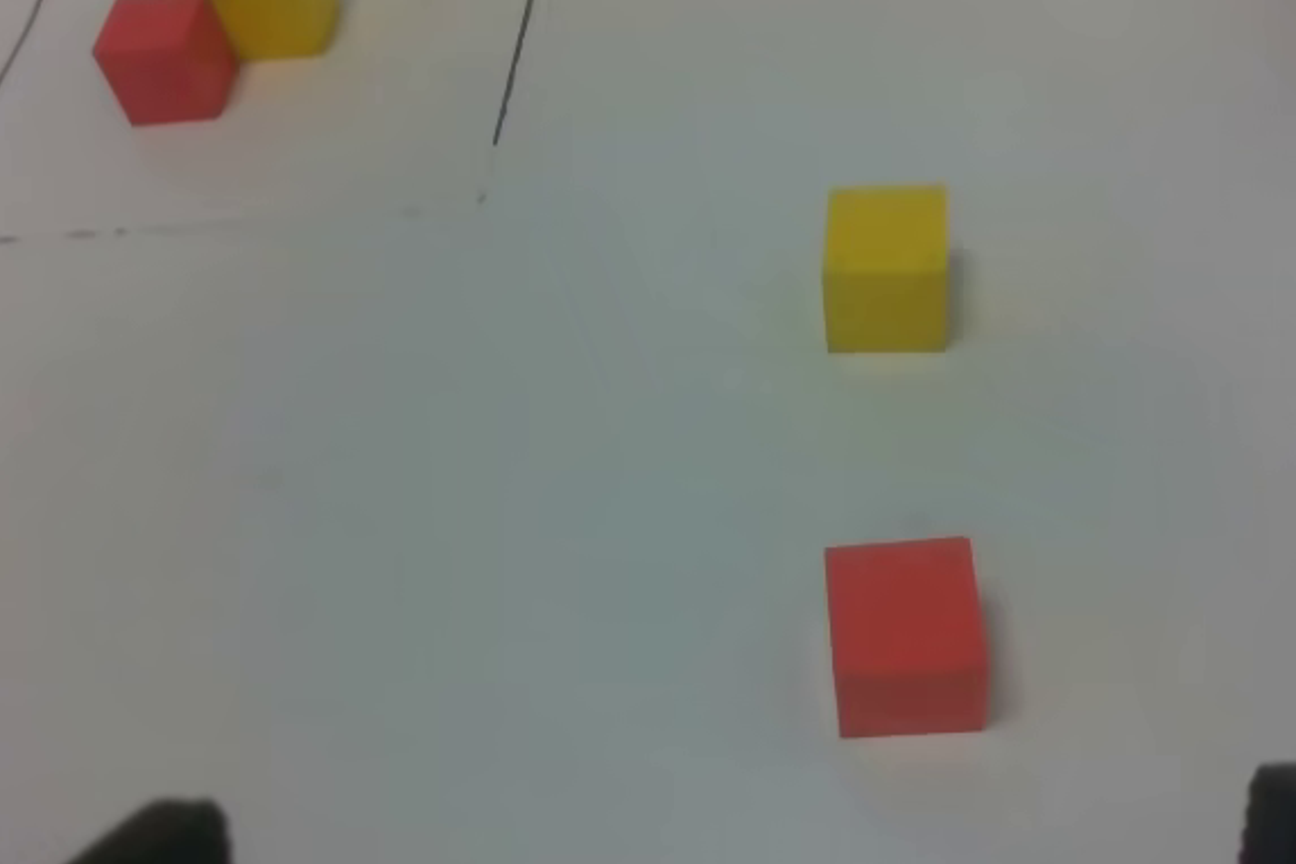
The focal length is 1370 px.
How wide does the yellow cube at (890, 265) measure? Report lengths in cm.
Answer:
4.0 cm.
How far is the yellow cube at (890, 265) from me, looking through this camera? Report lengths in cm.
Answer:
44.6 cm.
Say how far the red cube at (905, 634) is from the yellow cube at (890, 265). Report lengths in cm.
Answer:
13.7 cm.
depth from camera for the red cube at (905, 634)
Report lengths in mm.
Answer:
366 mm.
